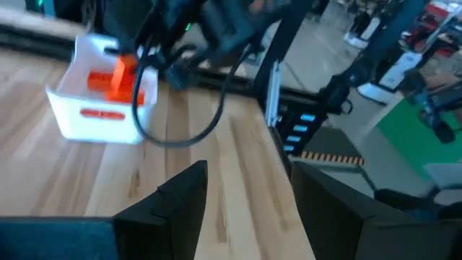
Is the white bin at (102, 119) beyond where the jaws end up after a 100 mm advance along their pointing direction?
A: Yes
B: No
A: Yes
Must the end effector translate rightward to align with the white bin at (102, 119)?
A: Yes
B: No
B: No
